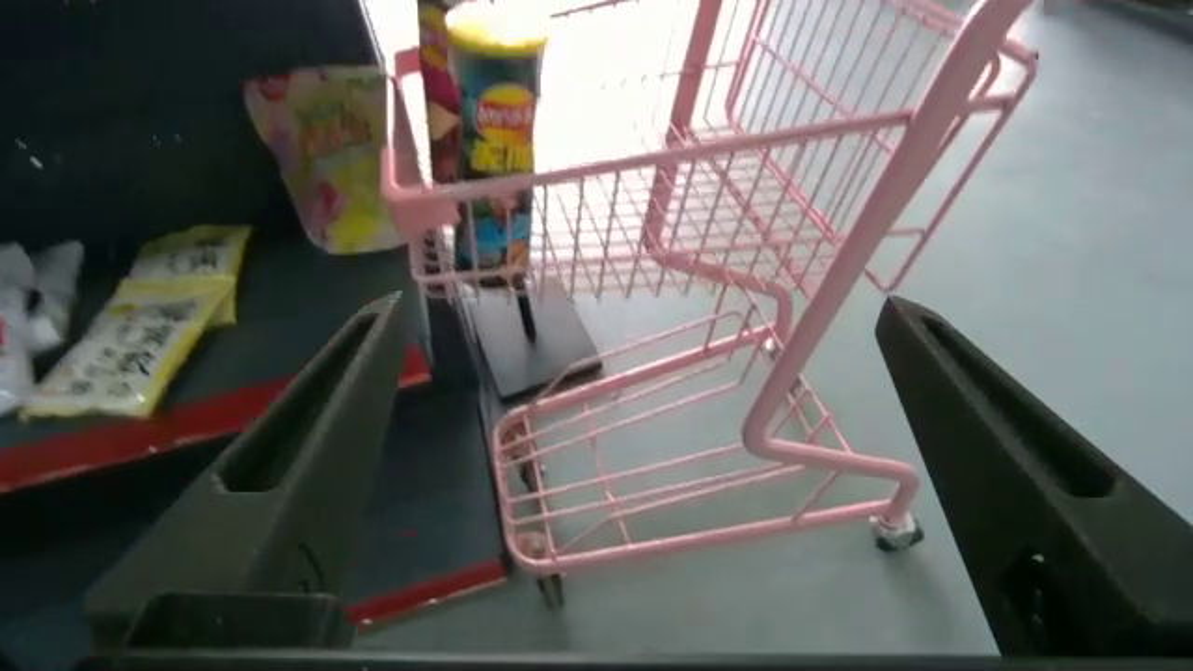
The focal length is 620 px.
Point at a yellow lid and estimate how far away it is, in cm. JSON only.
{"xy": [494, 28], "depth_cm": 38.9}
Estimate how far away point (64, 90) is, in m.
0.651
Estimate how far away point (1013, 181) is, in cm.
161.9
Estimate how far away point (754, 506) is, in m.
1.033
